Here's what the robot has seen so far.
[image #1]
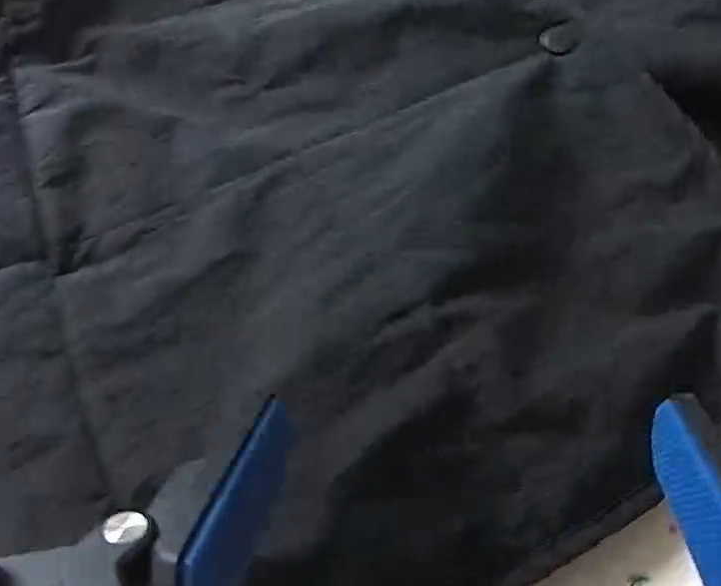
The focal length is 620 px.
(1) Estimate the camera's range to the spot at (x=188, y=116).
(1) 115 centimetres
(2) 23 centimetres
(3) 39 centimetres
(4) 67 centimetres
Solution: (2) 23 centimetres
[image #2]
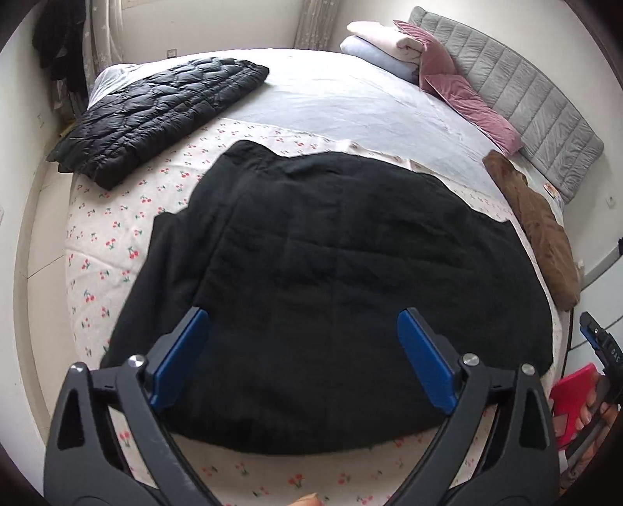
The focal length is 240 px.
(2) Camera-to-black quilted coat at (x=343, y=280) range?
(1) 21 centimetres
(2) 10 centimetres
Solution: (1) 21 centimetres
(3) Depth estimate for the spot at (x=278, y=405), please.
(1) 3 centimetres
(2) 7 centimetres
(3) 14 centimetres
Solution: (3) 14 centimetres
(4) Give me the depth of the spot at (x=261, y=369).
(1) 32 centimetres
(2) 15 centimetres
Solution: (2) 15 centimetres
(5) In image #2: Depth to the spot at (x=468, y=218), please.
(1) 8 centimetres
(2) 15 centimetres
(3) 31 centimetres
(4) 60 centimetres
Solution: (3) 31 centimetres
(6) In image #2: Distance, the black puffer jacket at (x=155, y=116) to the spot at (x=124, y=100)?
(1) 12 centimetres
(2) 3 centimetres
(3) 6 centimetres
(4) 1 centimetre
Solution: (1) 12 centimetres
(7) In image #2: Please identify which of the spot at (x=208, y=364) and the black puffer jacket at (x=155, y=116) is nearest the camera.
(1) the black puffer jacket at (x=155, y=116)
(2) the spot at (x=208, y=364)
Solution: (2) the spot at (x=208, y=364)
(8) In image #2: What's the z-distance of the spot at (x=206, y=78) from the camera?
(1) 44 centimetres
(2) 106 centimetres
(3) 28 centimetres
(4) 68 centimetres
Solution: (1) 44 centimetres
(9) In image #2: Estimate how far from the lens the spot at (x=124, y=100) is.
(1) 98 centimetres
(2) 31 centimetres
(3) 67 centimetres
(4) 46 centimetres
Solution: (2) 31 centimetres
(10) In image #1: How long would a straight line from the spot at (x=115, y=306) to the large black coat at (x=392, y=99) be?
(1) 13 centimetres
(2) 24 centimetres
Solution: (1) 13 centimetres
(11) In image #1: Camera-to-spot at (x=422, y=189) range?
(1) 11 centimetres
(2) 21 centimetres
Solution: (2) 21 centimetres
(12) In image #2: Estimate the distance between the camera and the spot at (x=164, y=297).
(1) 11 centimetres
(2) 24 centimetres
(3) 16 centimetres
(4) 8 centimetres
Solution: (3) 16 centimetres
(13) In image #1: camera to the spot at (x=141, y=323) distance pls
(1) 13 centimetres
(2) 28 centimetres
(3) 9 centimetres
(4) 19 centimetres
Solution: (4) 19 centimetres
